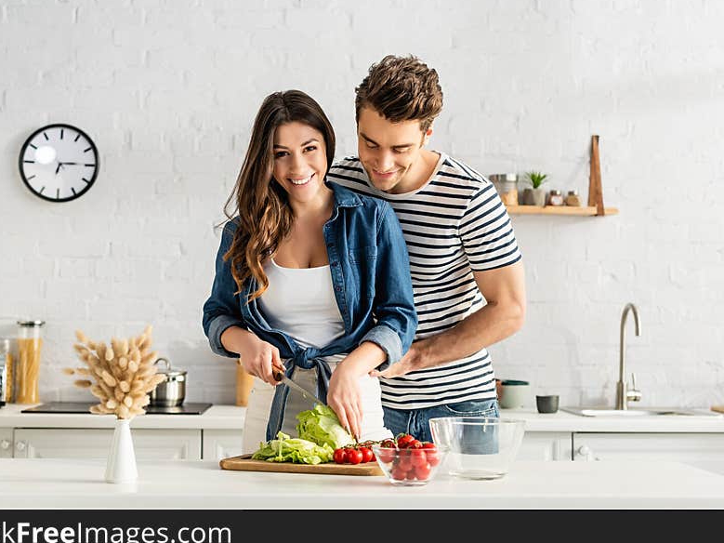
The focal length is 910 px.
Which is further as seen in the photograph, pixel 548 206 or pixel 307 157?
pixel 548 206

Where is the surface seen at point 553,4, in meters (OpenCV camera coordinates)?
(0.84, -1.18, 4.05)

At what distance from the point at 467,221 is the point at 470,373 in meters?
0.41

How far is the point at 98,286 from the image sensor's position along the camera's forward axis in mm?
3863

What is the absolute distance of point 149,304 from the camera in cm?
387

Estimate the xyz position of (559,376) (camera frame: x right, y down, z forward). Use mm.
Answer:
(852, 452, 3977)

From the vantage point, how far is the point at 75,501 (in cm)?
147

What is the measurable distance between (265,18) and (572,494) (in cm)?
292

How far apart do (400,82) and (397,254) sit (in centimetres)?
39

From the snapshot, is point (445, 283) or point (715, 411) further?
point (715, 411)

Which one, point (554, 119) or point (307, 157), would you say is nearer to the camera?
point (307, 157)

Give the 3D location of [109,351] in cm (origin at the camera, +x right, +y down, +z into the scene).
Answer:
(-46, 15, 166)

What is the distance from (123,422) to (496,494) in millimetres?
695

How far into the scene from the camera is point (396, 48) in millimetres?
4005

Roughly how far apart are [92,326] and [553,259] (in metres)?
2.00

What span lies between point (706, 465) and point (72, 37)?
10.2ft

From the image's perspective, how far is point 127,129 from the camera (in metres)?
3.89

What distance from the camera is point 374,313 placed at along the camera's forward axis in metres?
2.06

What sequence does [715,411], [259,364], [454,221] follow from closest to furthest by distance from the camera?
[259,364] → [454,221] → [715,411]

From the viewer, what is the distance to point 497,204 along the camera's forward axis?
2293 millimetres

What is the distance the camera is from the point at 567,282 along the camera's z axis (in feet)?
13.1

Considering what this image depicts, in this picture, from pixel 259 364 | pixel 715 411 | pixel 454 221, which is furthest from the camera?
pixel 715 411

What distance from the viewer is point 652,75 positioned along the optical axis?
4.07 metres
